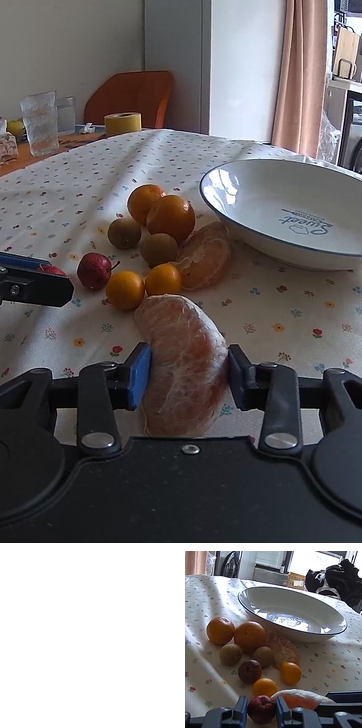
Between the surface at (272, 592) and the small dark red fruit @ (261, 709), the one that lies farther from the camera is the surface at (272, 592).
The distance from the camera to the surface at (331, 724) comes out to 8.8 cm.
The extra depth of the surface at (302, 654) over the surface at (332, 722) is 20.2 cm.
Between the surface at (261, 592) and the surface at (218, 635), the greater distance from the camera belongs to the surface at (261, 592).
The distance separating the surface at (331, 724) and the surface at (218, 635) is roughly 19.7 cm.
The surface at (253, 640) sits 24.6 cm from the camera.
